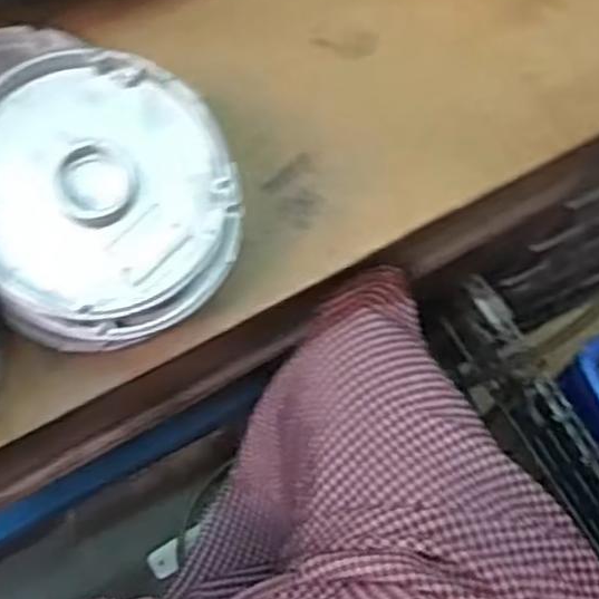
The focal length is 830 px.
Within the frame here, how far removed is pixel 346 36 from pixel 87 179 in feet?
0.821

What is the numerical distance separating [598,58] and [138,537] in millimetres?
843

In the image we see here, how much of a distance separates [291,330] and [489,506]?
0.261 m

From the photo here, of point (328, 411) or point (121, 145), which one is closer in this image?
point (121, 145)

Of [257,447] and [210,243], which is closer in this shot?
[210,243]

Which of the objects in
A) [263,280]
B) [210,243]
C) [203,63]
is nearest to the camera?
[210,243]

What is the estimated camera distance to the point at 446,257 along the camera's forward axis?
0.801 m

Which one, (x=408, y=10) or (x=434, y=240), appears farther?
(x=434, y=240)

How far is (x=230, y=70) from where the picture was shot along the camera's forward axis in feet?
1.919

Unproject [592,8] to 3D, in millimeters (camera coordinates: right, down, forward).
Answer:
(204, -202, 600)

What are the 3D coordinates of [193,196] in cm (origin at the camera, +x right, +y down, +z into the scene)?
(-5.6, -5.4, 44.6)

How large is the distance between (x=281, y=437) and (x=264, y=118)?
11.26 inches

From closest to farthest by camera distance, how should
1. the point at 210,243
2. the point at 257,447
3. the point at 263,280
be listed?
the point at 210,243, the point at 263,280, the point at 257,447

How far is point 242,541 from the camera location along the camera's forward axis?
30.55 inches

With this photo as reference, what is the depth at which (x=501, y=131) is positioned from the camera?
22.46 inches

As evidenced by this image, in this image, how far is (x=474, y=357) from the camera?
96.8 cm

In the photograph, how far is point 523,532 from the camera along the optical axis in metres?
0.564

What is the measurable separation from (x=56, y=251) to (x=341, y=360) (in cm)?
28.1

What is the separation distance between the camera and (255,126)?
0.571m

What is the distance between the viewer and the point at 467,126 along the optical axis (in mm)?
575

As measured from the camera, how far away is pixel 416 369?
0.648m

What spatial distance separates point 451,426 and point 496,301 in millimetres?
298

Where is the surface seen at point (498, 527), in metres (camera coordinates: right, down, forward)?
(0.135, 0.154, 0.558)
